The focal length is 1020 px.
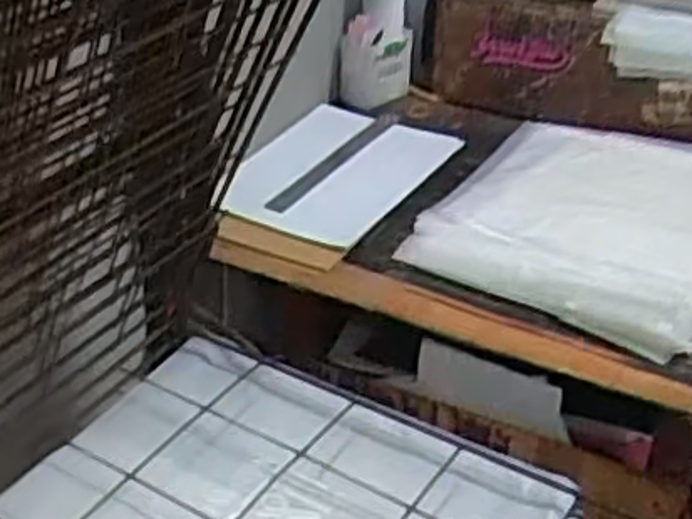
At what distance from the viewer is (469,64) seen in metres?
1.455

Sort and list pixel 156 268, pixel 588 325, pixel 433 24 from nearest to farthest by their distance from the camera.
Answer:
pixel 156 268, pixel 588 325, pixel 433 24

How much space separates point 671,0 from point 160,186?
80.9 cm

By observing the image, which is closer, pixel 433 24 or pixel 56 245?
pixel 56 245

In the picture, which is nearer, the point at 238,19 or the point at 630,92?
the point at 238,19

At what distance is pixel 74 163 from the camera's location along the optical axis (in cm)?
78.5

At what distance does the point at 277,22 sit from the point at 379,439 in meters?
0.366

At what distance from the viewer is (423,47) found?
4.786ft

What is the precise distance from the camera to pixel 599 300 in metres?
1.077

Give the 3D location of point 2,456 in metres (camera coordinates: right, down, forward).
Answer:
(-0.298, 0.172, 0.852)

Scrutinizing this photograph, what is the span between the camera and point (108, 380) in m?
0.934

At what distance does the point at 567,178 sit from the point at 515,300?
254 mm

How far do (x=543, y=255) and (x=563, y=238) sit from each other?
0.151ft

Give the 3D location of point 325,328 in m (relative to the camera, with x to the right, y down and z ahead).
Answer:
(-0.032, 0.104, 1.526)

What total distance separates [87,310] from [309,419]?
0.219m

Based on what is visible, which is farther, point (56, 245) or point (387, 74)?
point (387, 74)

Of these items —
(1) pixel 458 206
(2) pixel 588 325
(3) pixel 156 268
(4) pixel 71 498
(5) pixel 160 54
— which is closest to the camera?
(5) pixel 160 54

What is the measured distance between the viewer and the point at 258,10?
738 millimetres

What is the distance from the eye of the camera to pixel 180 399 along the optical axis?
920 mm

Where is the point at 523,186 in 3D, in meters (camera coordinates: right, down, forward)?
(0.209, -0.087, 1.275)

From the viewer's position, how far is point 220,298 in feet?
4.703

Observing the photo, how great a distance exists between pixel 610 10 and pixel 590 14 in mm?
27

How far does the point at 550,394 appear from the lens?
1290mm
